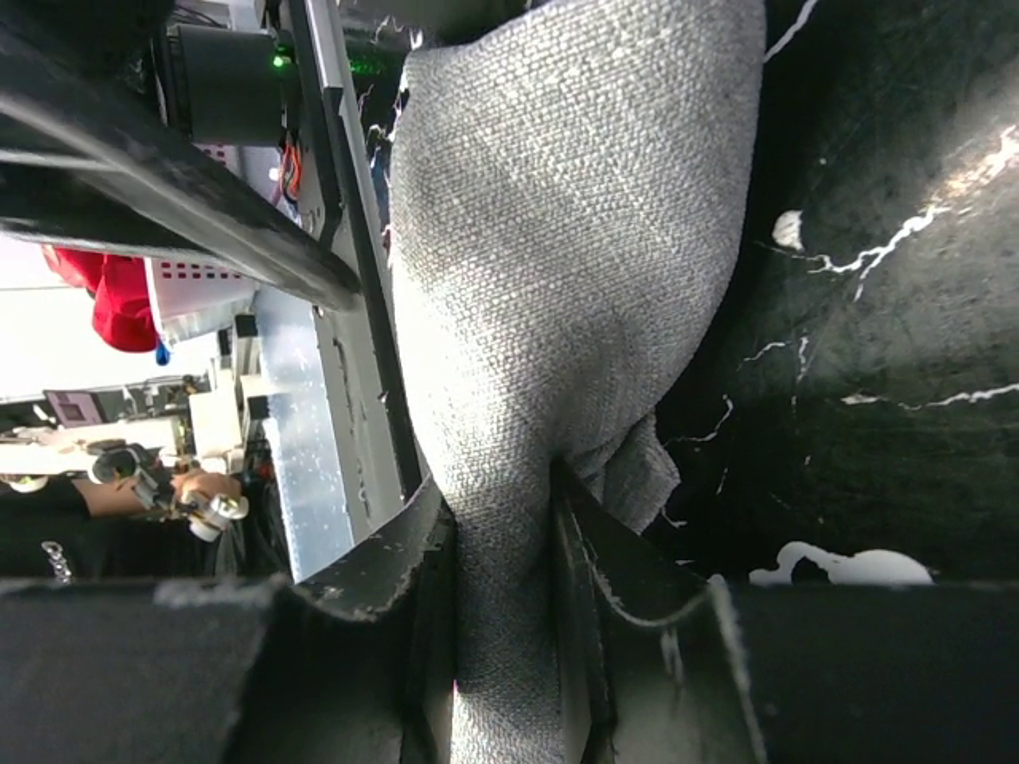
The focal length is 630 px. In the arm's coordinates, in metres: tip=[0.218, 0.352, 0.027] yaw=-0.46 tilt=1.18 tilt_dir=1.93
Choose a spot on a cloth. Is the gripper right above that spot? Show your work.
Cloth: at (575, 147)
Going straight down, the gripper lands at: (581, 456)
Error right in the picture ≈ 0.044 m
Error up in the picture ≈ 0.065 m
Picture right, in the arm's axes = (cos(yaw), sin(yaw)) = (cos(-0.46), sin(-0.46)) = (0.896, -0.444)
Picture up, in the arm's axes = (-sin(yaw), cos(yaw)) = (0.444, 0.896)
Move = error right * picture right + error up * picture up = 0.044 * (0.896, -0.444) + 0.065 * (0.444, 0.896) = (0.068, 0.039) m
New position = tip + move = (0.218, 0.352) + (0.068, 0.039) = (0.286, 0.391) m
Length of the move = sqrt(0.068^2 + 0.039^2) = 0.078 m
Lined up (within 0.02 m)? 0.078 >= 0.02, so no
